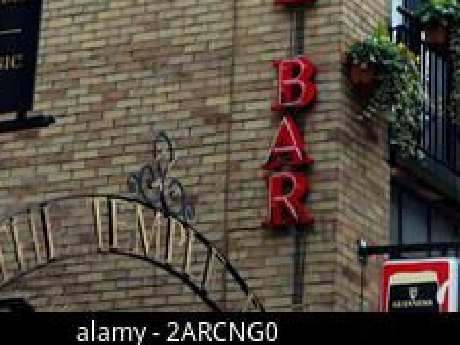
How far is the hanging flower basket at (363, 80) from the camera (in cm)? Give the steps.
Edge pixels: (361, 63), (361, 96)
True span: about 31.7 cm
Span in the image = 96 - 63 = 33 px
Focal length: about 2280 px
Distance = focal length * true span / span in the image = 2280 * 31.7 / 33 = 2190.2 cm
